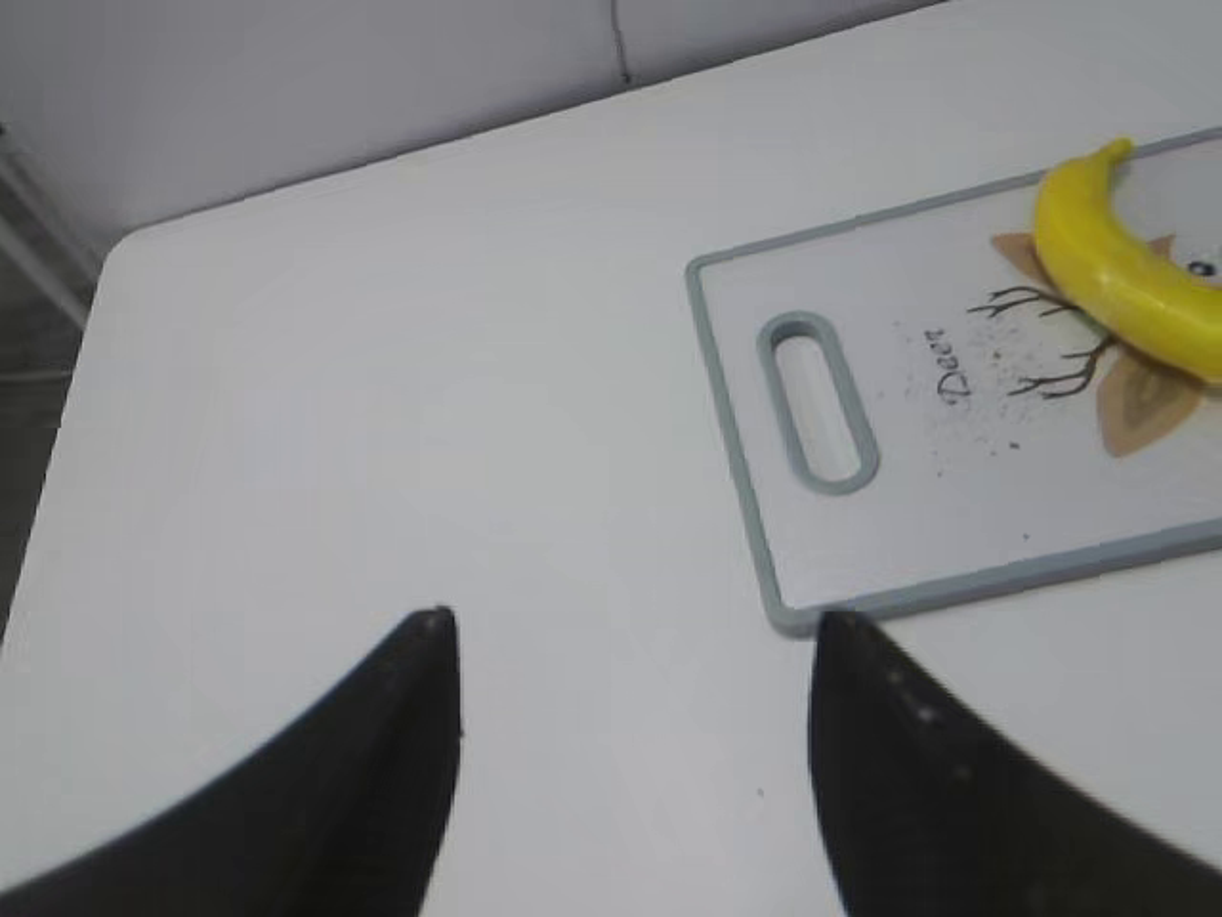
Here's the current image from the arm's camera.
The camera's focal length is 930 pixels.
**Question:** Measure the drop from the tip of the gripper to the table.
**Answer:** ~27.1 cm

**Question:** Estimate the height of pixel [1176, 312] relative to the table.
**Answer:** ~3.9 cm

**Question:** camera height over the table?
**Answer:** ~38.6 cm

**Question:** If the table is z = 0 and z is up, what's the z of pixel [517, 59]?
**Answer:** ~3.3 cm

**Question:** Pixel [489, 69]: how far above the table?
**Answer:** ~3.3 cm

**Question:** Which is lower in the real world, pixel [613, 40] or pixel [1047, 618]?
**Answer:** Pixel [1047, 618]

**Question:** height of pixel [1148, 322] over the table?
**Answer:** ~3.2 cm

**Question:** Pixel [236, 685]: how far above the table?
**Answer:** ~0.0 cm

